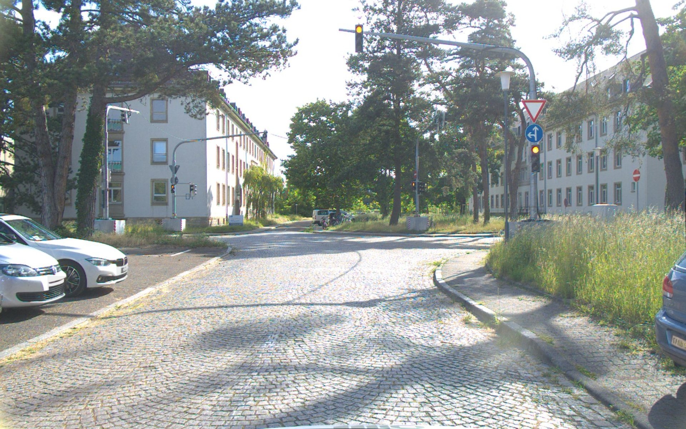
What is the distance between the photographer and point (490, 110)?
38.6 metres

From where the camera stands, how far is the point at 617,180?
58299 mm

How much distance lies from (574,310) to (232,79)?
49.7 ft

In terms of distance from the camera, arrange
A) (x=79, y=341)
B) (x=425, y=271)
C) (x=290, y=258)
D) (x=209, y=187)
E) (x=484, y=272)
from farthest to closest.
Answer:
(x=209, y=187) > (x=290, y=258) > (x=425, y=271) > (x=484, y=272) > (x=79, y=341)

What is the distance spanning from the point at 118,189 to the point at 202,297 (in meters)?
44.3

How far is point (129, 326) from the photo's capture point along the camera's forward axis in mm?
8140

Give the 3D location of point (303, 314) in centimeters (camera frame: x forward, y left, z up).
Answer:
(870, 69, -149)

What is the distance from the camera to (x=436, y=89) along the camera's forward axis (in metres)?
41.6

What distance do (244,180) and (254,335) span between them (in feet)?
209

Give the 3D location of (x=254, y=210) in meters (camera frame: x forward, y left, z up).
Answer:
(70.14, 11.48, 0.09)

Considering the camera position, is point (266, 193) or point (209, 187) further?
point (266, 193)

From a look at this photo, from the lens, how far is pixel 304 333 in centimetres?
745

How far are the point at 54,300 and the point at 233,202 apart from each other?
5783 cm

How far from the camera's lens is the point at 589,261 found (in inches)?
372

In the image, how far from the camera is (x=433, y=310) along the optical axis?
933 cm

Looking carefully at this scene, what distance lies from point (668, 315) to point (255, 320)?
5.30m

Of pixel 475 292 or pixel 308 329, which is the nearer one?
pixel 308 329

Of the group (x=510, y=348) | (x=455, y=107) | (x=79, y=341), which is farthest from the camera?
(x=455, y=107)

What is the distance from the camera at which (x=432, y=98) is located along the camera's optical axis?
41952mm

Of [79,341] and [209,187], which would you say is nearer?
[79,341]

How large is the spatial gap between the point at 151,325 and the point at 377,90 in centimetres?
3821

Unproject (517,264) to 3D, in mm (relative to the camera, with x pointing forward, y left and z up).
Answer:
(12416, -3627, -1089)

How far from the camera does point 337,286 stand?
477 inches
